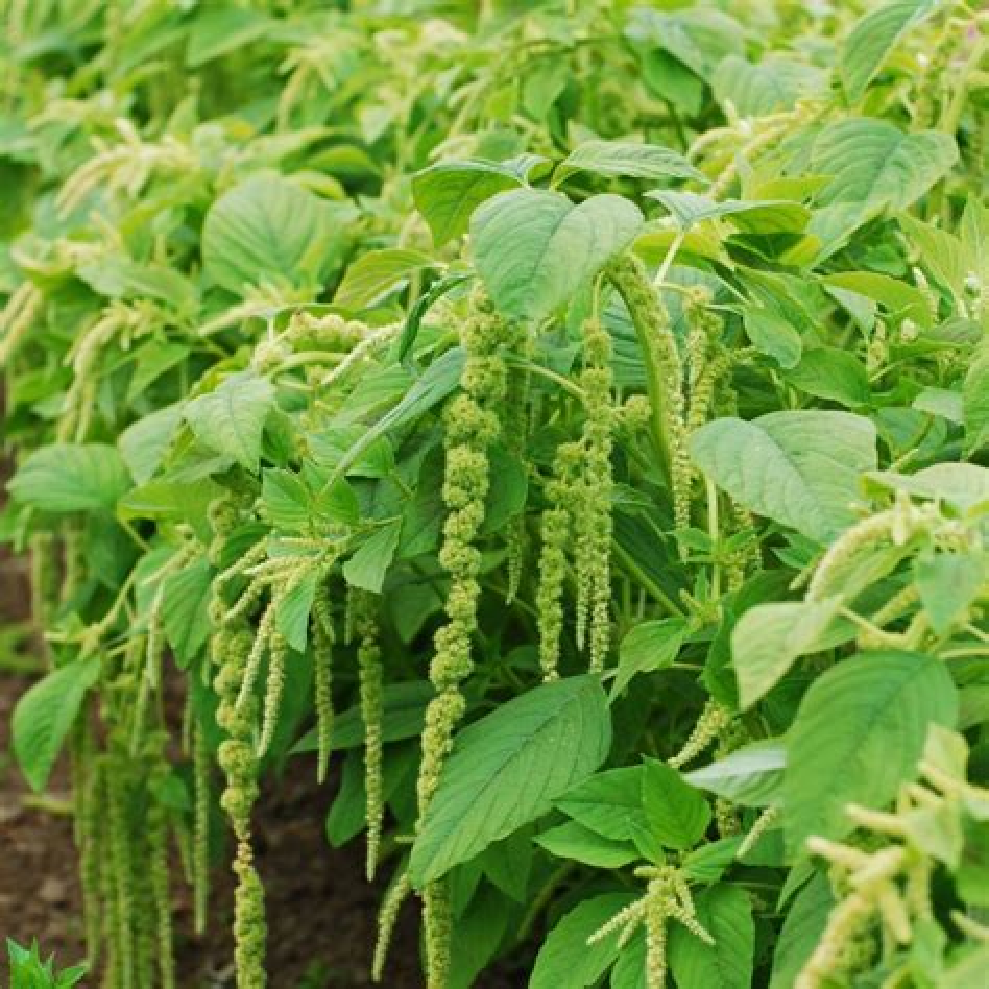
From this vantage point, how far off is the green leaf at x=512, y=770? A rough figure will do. Approximately 6 ft.
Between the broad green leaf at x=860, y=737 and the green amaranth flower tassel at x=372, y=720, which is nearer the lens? The broad green leaf.
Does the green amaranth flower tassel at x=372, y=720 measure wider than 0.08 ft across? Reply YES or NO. NO.
